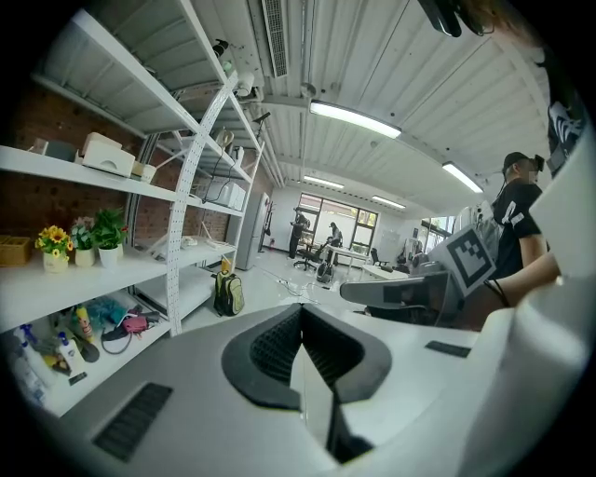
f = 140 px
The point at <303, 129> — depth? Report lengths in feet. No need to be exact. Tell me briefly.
It's about 8 ft away.

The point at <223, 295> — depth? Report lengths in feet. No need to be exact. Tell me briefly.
It's about 4 ft away.

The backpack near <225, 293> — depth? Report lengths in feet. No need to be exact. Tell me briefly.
It's about 4 ft away.

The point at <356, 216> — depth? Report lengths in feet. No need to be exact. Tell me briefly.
It's about 16 ft away.

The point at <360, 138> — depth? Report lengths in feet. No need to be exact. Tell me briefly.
It's about 7 ft away.

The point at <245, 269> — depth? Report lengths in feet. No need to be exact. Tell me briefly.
It's about 8 ft away.

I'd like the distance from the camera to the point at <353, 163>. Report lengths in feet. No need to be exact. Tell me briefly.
I'd estimate 10 ft.

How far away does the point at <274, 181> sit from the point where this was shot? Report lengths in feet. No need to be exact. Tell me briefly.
The camera is 15 ft from the point at <274, 181>.

